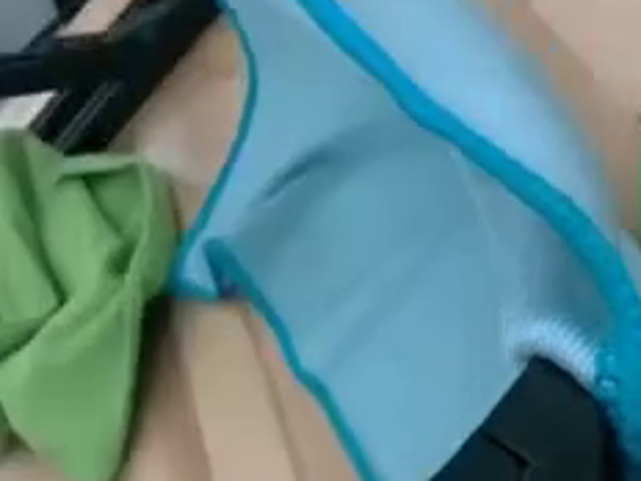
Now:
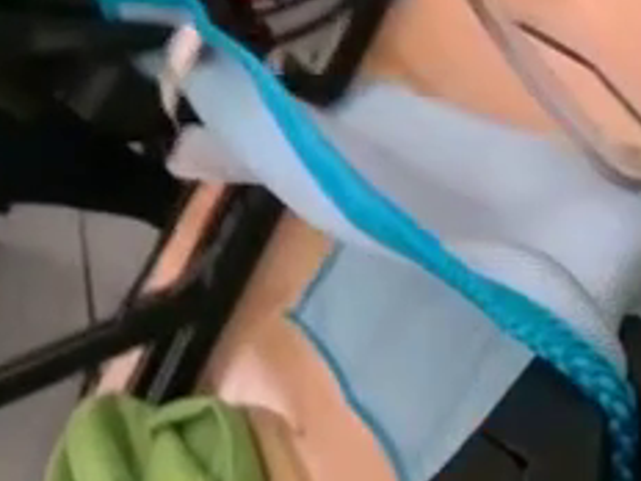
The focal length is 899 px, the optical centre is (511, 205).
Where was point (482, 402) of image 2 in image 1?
[451, 217]
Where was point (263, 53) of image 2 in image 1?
out of view
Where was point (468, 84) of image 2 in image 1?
out of view
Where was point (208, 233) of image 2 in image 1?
out of view
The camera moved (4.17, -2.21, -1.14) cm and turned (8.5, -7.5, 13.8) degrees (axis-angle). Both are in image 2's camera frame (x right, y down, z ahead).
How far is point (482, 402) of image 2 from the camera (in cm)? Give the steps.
Same point in image 1: (451, 217)
Lens distortion: small
With the camera's turn undone = (451, 217) rotated by (-8.5, 7.5, -13.8) degrees = (589, 351)
Parallax in x = 589 - 482 = 107 px
Pixels from centre = 589 - 511 = 78 px
Depth = (focal length * move right - pixels from centre * move ahead) / parallax = (899 * 4.17 - 78 * (-1.14)) / 107 = (3748.83 - (-88.92)) / 107 = 3837.75 / 107 = 35.9 cm
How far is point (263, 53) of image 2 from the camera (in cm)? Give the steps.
Same point in image 1: out of view, so can't triangulate
Estimated depth ≈ 58.9 cm
